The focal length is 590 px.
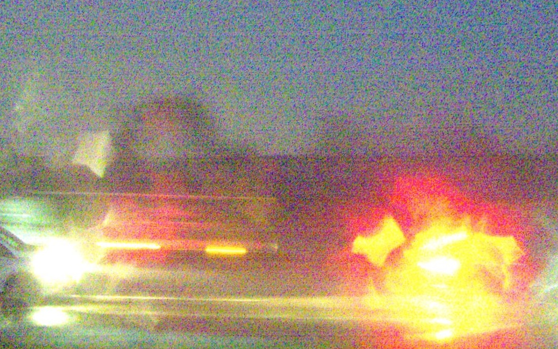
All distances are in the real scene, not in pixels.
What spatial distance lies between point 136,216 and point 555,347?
97.0 feet

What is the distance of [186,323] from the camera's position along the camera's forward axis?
29.4ft

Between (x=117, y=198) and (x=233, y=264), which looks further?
(x=117, y=198)

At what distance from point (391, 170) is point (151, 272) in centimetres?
4677

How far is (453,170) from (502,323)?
5670 cm

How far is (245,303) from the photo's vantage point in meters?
12.5

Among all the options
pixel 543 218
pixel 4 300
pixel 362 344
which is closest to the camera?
pixel 362 344

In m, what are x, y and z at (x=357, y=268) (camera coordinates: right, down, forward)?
(3.24, 3.81, 24.93)

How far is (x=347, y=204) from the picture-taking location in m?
60.4

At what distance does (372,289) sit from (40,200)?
2407 centimetres

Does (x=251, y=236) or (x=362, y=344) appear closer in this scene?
(x=362, y=344)

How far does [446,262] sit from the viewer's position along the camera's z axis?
1789 cm

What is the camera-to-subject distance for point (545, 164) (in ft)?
203

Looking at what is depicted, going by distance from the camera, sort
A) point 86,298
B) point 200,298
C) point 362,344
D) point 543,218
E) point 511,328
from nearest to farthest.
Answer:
point 362,344 → point 511,328 → point 86,298 → point 200,298 → point 543,218

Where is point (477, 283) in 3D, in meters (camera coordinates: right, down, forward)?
(5.90, 3.18, 18.19)

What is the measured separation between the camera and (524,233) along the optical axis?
59.1 metres

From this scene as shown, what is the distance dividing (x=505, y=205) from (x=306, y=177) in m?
20.8

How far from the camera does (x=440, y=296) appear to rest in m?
17.6

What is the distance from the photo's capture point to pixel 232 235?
3612 cm

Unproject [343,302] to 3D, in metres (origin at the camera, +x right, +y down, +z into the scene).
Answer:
(1.49, 2.88, 13.77)

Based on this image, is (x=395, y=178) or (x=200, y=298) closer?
(x=200, y=298)

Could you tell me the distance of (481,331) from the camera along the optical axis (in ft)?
32.1

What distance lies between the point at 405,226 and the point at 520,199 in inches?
465
